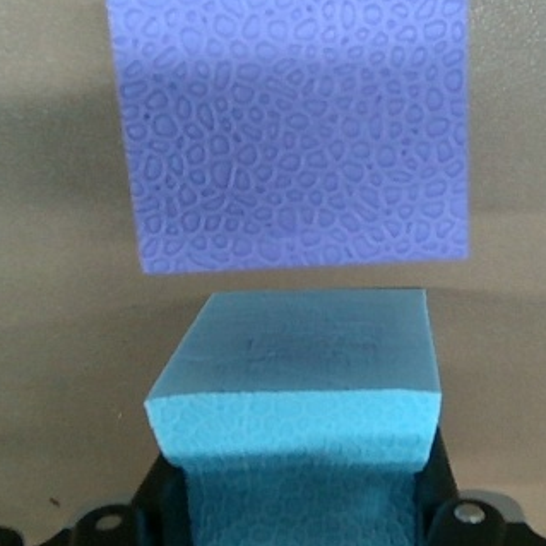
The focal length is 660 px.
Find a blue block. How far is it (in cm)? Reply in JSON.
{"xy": [291, 404], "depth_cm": 13.0}
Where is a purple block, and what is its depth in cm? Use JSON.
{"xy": [291, 60], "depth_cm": 17.4}
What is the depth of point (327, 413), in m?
0.131
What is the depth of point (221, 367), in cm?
14.1
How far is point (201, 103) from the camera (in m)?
0.176
